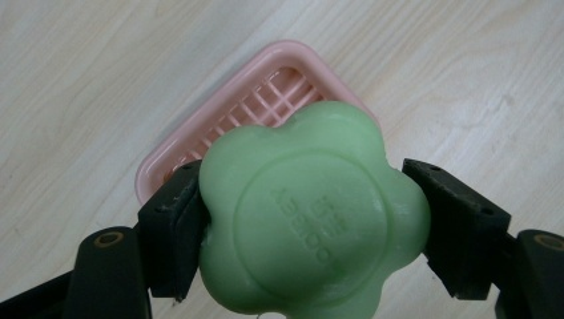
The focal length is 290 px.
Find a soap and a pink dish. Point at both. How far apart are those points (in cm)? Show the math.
Soap: at (318, 227), depth ≈ 7.1 cm
Pink dish: at (285, 80), depth ≈ 17.2 cm
Offset across the image ≈ 6.5 cm
Depth offset = 17.2 − 7.1 = 10.1 cm
Distance = √(offset across the image² + depth offset²) = √(6.5² + 10.1²) = 12.0 cm
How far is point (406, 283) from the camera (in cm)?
18.4
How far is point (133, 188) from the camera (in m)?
0.183
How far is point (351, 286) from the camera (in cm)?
7.3
